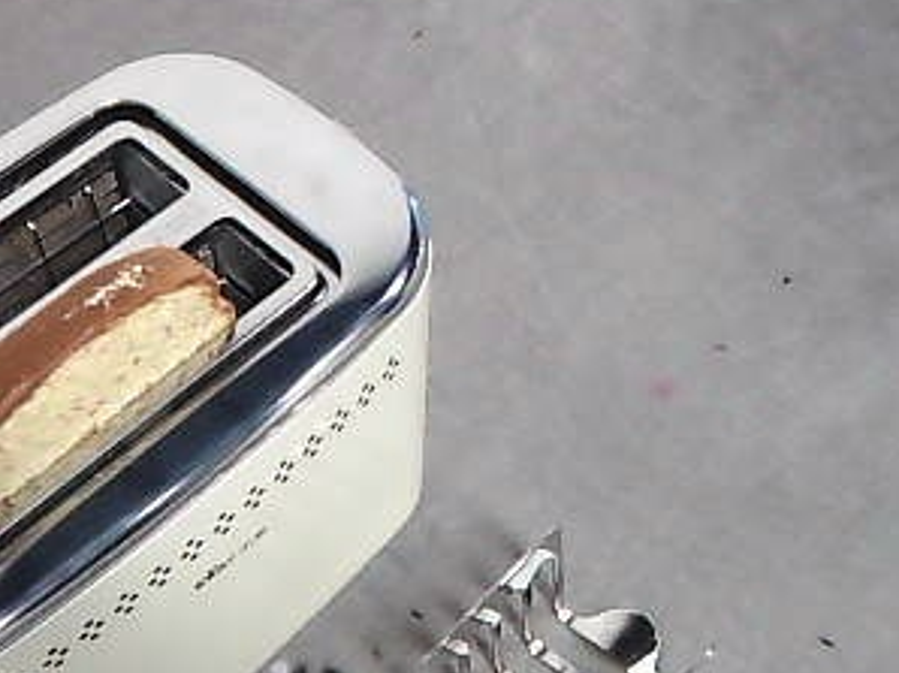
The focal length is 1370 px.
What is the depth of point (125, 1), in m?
0.786
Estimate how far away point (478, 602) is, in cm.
57.4
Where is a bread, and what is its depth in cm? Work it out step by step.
Position in the image: (137, 330)
Opposite edges: (21, 326), (111, 440)
Size in the image = √((111 - 21)² + (440 - 326)²) = 145 px
Physical size ≈ 4.4 cm
Distance = focal length × physical size / size in the image = 1370 × 4.4 / 145 = 41.6 cm
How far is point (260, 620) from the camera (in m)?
0.514
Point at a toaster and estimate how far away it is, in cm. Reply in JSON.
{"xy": [22, 665], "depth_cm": 41.0}
